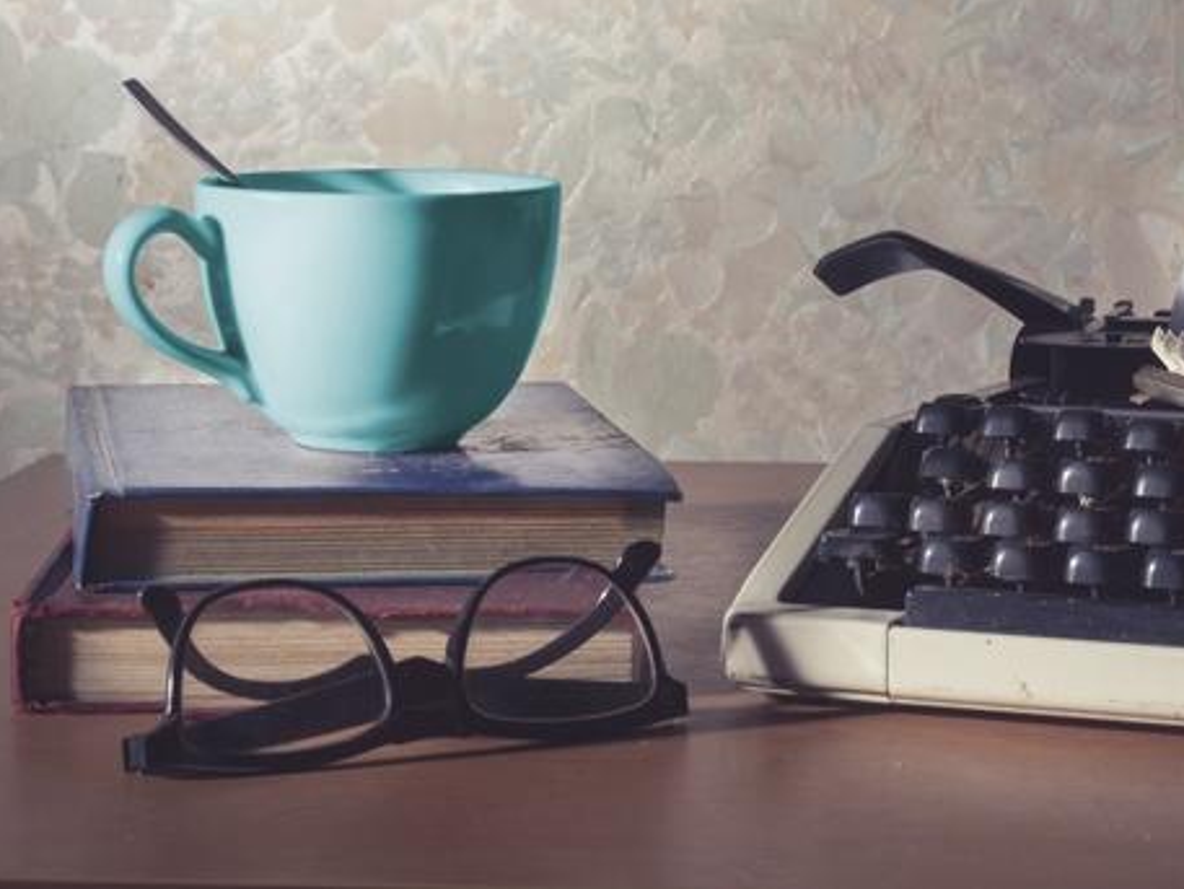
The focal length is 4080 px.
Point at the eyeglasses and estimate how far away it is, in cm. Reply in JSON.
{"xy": [371, 698], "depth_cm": 101.2}
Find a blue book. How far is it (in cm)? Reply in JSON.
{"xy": [343, 504], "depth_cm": 105.9}
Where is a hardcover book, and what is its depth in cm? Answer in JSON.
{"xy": [286, 644], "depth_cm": 103.3}
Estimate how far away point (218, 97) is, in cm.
142.9
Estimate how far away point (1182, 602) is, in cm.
103.4
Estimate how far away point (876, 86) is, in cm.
142.4
